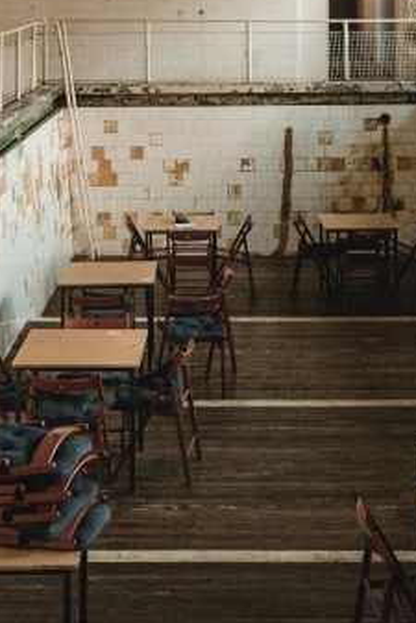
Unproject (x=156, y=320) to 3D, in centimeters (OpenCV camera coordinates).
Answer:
(-45, 8, 1321)

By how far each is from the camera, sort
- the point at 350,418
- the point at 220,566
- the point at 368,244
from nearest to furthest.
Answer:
the point at 220,566 < the point at 350,418 < the point at 368,244

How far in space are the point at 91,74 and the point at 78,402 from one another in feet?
33.0

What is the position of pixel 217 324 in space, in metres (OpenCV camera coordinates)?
(0.07, 0.09, 10.72)

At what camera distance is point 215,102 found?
1699 centimetres

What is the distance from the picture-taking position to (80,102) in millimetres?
16967

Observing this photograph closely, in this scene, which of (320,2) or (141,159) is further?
(320,2)

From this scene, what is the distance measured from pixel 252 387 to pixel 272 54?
28.6 feet

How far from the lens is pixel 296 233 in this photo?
57.0ft

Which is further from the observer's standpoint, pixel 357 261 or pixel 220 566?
pixel 357 261

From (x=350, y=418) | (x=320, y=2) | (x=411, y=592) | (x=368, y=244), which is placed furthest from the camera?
(x=320, y=2)

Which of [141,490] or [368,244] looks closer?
[141,490]

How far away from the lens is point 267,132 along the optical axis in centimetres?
1707

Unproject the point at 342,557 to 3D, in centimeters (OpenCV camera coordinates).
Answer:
(66, 120, 733)

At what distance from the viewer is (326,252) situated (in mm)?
14383

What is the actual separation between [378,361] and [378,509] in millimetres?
3821

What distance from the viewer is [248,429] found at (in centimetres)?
974

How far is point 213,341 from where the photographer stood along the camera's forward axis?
34.4 feet

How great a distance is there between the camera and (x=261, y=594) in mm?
6898

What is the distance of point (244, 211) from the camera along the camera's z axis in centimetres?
1728

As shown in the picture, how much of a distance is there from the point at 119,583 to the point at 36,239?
7.31m

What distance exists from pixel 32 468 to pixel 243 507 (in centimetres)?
297

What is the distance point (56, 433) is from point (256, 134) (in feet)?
38.6
